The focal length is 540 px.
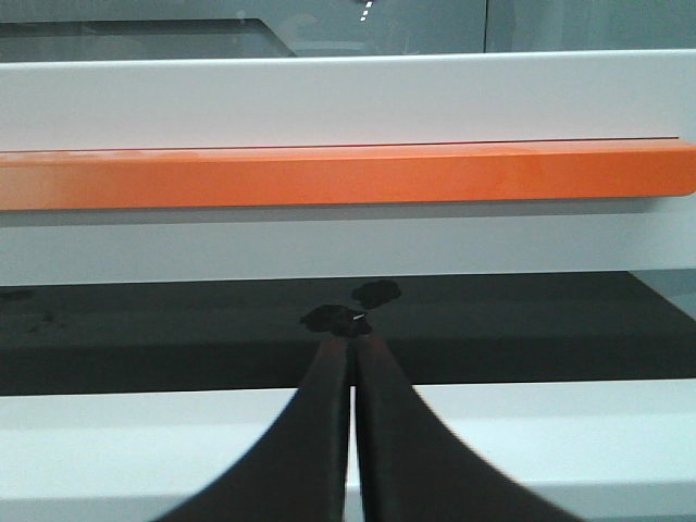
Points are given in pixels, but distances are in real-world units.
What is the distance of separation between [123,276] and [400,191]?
0.134 metres

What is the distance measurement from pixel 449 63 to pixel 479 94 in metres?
0.019

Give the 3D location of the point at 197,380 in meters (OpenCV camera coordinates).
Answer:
(-0.092, 0.083, 0.327)

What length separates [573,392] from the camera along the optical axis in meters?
0.275

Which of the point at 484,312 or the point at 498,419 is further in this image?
the point at 484,312

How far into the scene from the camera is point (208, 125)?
23.7 cm

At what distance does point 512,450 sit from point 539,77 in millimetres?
163

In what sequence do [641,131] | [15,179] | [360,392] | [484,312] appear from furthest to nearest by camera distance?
[484,312], [641,131], [15,179], [360,392]

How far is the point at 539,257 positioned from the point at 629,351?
0.159 meters

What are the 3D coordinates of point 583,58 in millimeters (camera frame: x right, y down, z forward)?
(100, -79, 230)

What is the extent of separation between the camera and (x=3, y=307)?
421mm

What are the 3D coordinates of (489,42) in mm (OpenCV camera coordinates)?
(241, -342, 923)

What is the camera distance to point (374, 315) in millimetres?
407

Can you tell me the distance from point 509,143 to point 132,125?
0.167 metres

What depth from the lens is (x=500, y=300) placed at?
1.409 ft

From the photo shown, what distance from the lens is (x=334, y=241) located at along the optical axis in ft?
0.803

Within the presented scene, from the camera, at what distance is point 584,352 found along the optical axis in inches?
14.07

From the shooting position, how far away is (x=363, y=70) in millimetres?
229

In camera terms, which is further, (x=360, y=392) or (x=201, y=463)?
(x=201, y=463)

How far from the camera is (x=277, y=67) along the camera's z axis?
22.9 cm

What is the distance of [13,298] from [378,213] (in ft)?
1.153

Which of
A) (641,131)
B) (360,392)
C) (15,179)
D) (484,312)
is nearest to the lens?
(360,392)

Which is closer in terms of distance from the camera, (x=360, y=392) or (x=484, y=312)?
(x=360, y=392)
